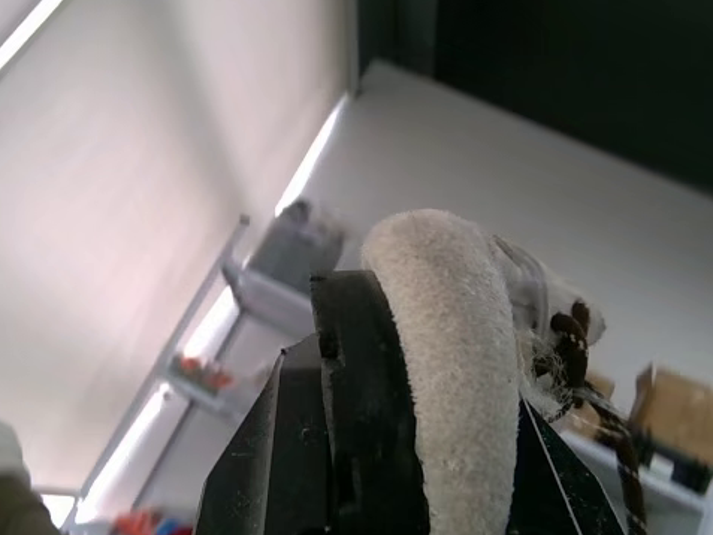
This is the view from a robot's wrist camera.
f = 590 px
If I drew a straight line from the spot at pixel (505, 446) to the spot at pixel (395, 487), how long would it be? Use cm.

Approximately 1.2 centimeters

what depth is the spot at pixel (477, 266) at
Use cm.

Approximately 7.3 centimeters

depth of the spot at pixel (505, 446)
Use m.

Approximately 0.061 meters

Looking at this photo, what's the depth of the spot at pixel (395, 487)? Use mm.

Approximately 60 millimeters

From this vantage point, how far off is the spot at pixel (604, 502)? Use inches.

Approximately 2.4 inches

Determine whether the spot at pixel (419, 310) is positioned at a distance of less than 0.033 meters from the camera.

No

